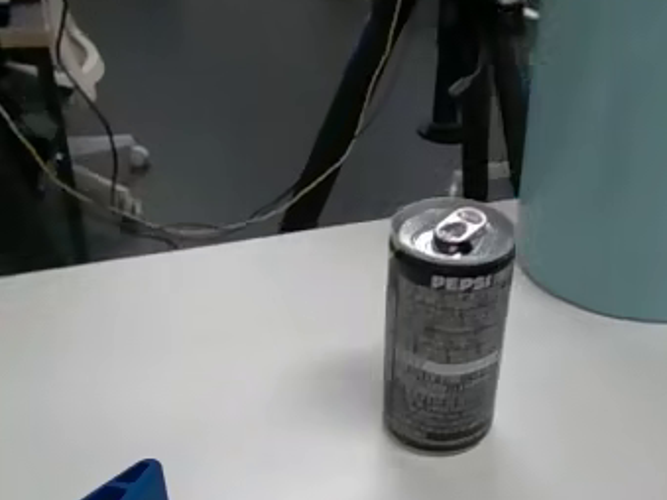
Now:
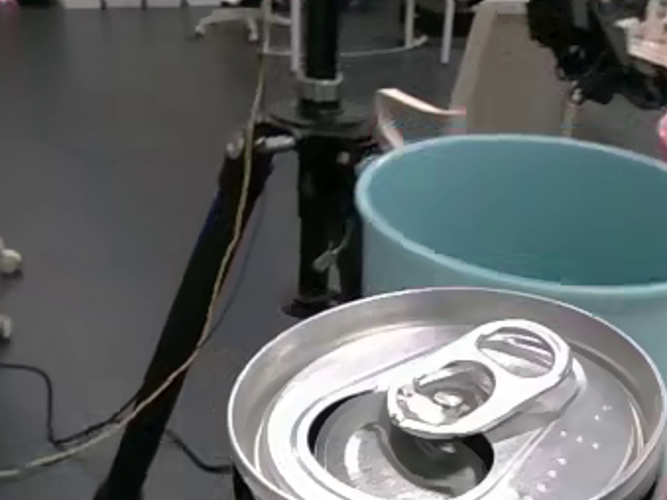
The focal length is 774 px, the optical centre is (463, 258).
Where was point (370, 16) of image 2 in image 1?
out of view
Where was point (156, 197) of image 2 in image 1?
[267, 110]
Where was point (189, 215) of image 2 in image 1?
[298, 126]
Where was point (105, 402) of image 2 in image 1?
hidden
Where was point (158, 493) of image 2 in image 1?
hidden
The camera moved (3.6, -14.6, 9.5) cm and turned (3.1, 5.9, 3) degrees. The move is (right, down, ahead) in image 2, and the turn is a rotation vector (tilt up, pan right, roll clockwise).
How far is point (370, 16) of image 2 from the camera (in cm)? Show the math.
Same point in image 1: out of view, so can't triangulate
Depth ~ 613.3 cm
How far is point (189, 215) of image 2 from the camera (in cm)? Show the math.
Same point in image 1: (298, 126)
Lens distortion: small
With the camera's turn undone = (298, 126) rotated by (-3.1, -5.9, -3) degrees = (208, 177)
Parallax in y = 177 - 215 = -38 px
Pixels from centre = 177 - 258 = -81 px
Depth = (focal length * move down - pixels from centre * move ahead) / parallax = (774 * (-14.6) - (-81) * 9.5) / (-38) = (-11300.4 - (-769.5)) / (-38) = -10530.9 / (-38) = 277.1 cm
